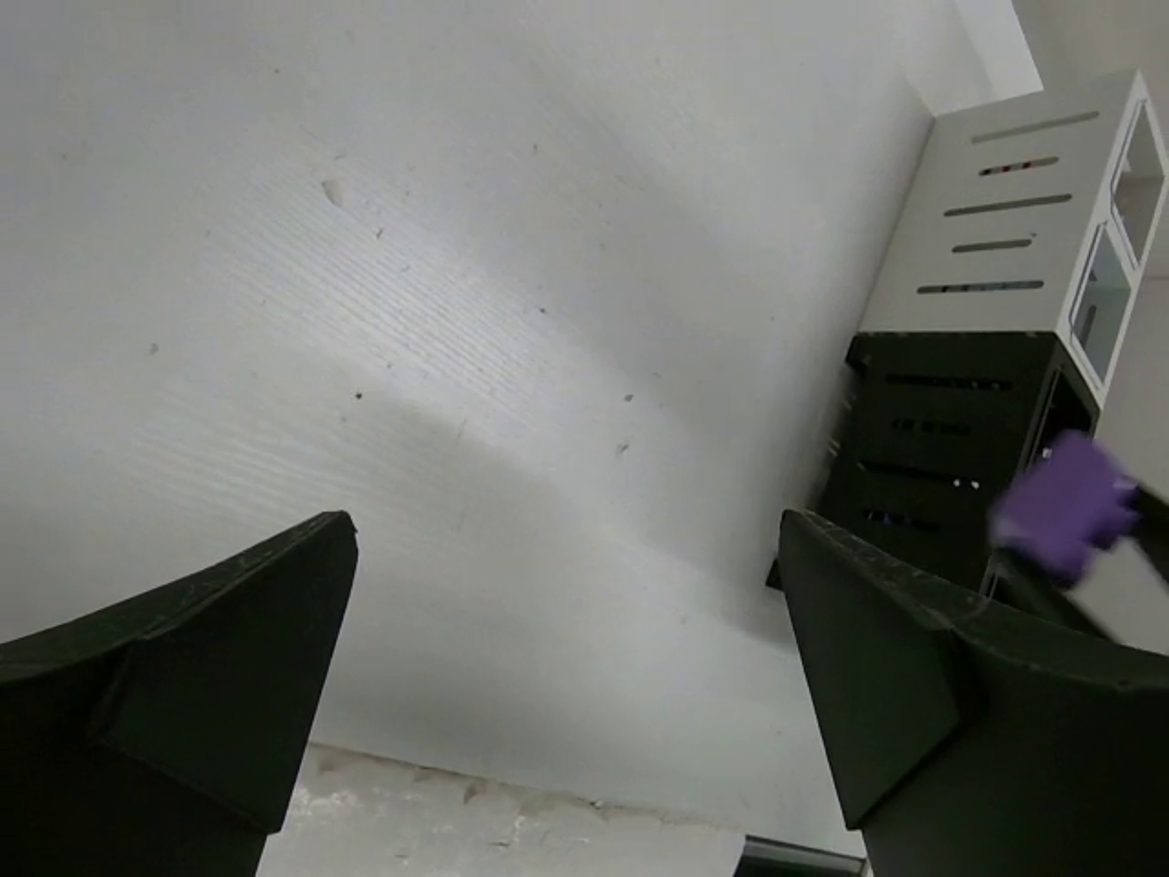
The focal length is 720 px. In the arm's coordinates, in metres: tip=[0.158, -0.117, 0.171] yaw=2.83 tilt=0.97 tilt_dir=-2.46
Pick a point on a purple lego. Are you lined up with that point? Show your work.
Purple lego: pixel (1065, 510)
Spot straight below the gripper: (310, 450)
Offset right in the picture ~ 0.135 m
Offset up in the picture ~ -0.008 m
Picture right, in the arm's axes = (cos(yaw), sin(yaw)) = (cos(2.83), sin(2.83)) = (-0.952, 0.307)
Picture up, in the arm's axes = (-sin(yaw), cos(yaw)) = (-0.307, -0.952)
Move = offset right * picture right + offset up * picture up = 0.135 * (-0.952, 0.307) + (-0.008) * (-0.307, -0.952) = (-0.126, 0.049) m
Goal = tip + move = (0.158, -0.117) + (-0.126, 0.049) = (0.032, -0.068) m
Distance to move = sqrt((-0.126)**2 + 0.049**2) = 0.135 m
Lined up (within 0.02 m)? 0.135 >= 0.02, so no
